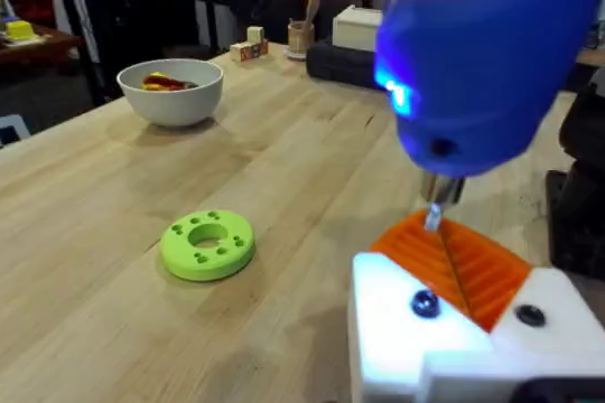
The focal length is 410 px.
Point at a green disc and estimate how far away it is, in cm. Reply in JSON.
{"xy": [206, 241], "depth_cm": 41.8}
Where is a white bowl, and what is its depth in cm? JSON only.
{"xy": [171, 108], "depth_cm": 57.6}
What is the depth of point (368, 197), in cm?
50.5
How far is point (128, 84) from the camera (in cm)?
60.1
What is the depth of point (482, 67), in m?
0.078
